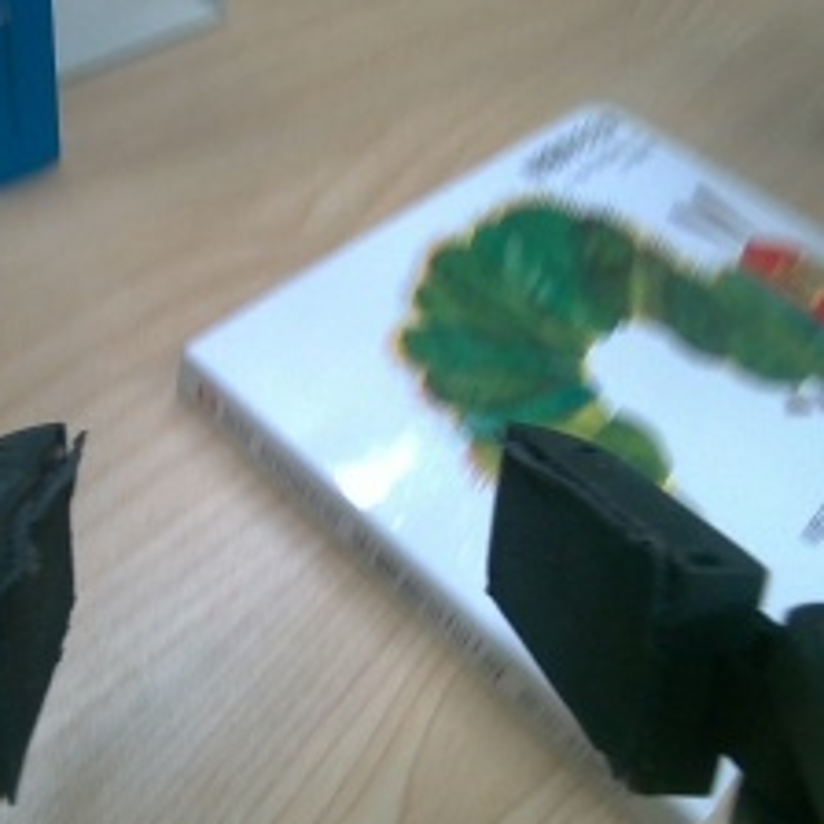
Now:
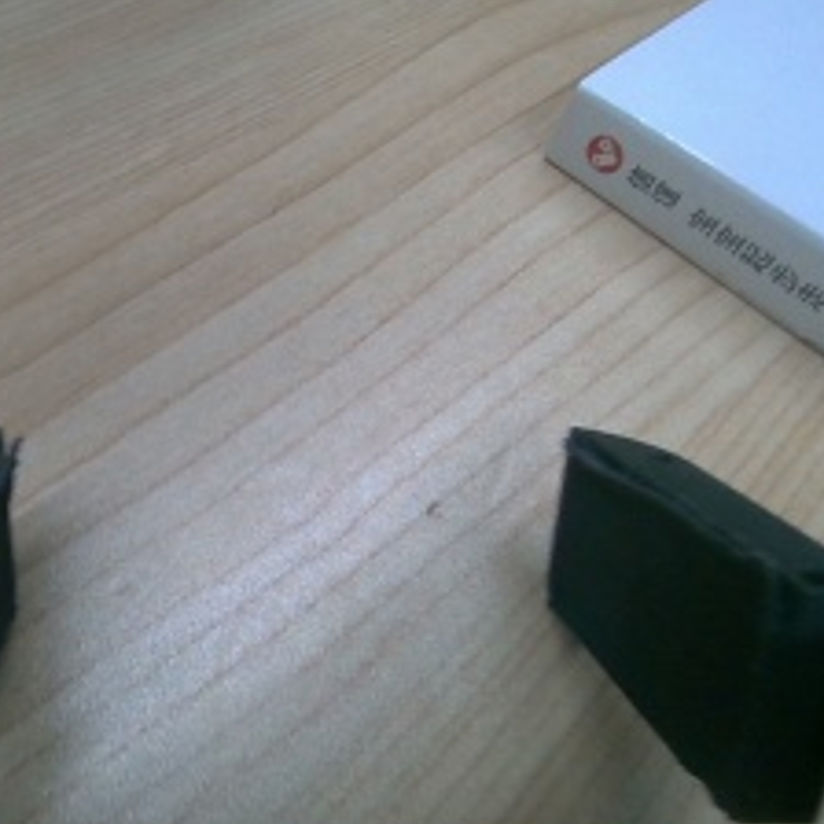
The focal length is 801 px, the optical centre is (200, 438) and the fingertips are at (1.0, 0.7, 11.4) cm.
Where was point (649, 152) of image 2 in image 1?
[230, 402]
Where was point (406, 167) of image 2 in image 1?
[75, 396]
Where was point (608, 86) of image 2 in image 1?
[206, 348]
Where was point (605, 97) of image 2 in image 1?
[200, 360]
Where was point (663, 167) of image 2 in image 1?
[240, 414]
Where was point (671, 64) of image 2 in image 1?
[256, 334]
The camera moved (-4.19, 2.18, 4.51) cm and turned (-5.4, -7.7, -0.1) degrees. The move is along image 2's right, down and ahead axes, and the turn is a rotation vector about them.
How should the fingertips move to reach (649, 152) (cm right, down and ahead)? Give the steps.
Match in image 1: (230, 402)
Lens distortion: small
Without the rotation = (230, 402) rotated by (5.4, 7.7, 0.1) degrees = (340, 325)
Shift in x = 340 − 649 = -309 px
Pixels from centre = 340 − 200 = 140 px
Depth = (focal length × move right − pixels from centre × move ahead) ÷ shift = (801 × (-4.19) − 140 × 4.51) ÷ (-309) = (-3356.19 − 631.4) ÷ (-309) = -3987.59 ÷ (-309) = 12.9 cm
Right of the camera = (x − centre x) × depth ÷ focal length = (649 − 200) × 12.9 ÷ 801 = 7.2 cm
Down from the camera = (y − centre y) × depth ÷ focal length = (152 − 438) × 12.9 ÷ 801 = -4.6 cm
Offset = (right, down, depth) − fingertips = (7.2, -4.6, 12.9) − (1.0, 0.7, 11.4) = (6.2, -5.3, 1.5) cm
Between the fingers? no
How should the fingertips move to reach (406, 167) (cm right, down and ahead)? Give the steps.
Match in image 1: (75, 396)
Lens distortion: small
Without the rotation = (75, 396) rotated by (5.4, 7.7, 0.1) degrees = (183, 320)
Shift in x = 183 − 406 = -223 px
Pixels from centre = 183 − 200 = -17 px
Depth = (focal length × move right − pixels from centre × move ahead) ÷ shift = (801 × (-4.19) − (-17) × 4.51) ÷ (-223) = (-3356.19 − (-76.67)) ÷ (-223) = -3279.52 ÷ (-223) = 14.7 cm
Right of the camera = (x − centre x) × depth ÷ focal length = (406 − 200) × 14.7 ÷ 801 = 3.8 cm
Down from the camera = (y − centre y) × depth ÷ focal length = (167 − 438) × 14.7 ÷ 801 = -5.0 cm
Offset = (right, down, depth) − fingertips = (3.8, -5.0, 14.7) − (1.0, 0.7, 11.4) = (2.8, -5.7, 3.3) cm
Between the fingers? no
